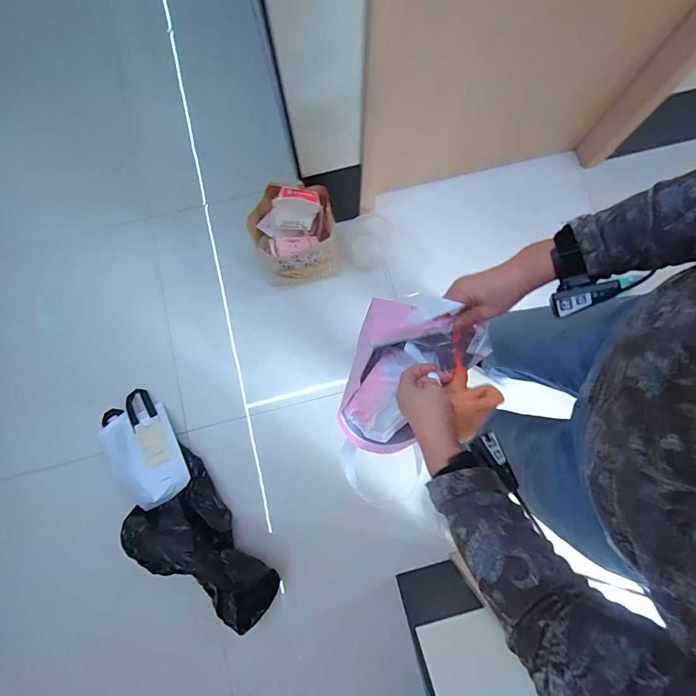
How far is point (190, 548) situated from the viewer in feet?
3.448

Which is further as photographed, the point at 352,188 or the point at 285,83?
the point at 352,188

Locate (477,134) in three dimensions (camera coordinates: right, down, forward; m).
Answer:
(0.505, -0.830, 1.469)

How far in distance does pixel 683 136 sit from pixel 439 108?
1.058 metres

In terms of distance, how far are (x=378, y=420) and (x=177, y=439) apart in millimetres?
958

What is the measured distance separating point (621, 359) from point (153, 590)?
6.923ft

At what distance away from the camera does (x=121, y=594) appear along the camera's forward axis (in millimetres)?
1655

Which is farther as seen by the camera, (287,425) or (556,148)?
(556,148)

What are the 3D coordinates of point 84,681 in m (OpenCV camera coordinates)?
(-0.996, 1.261, 1.425)

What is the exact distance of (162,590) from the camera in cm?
173.8

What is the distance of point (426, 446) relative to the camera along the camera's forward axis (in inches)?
17.68

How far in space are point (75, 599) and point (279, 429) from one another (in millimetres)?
1159

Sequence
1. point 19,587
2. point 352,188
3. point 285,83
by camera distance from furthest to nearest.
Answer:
point 19,587
point 352,188
point 285,83

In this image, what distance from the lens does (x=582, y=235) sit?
16.28 inches

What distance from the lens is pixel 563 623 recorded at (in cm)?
30.3

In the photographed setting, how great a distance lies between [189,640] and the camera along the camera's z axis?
1.688m

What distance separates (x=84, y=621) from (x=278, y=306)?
149.8 cm

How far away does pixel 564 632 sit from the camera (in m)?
0.297

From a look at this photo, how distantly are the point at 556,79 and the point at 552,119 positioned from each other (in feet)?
0.567

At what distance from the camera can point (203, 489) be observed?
120.7cm

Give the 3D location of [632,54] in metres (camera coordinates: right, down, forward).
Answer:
(0.851, -0.880, 1.129)

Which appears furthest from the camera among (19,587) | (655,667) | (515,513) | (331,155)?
(19,587)

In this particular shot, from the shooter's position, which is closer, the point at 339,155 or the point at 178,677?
the point at 339,155
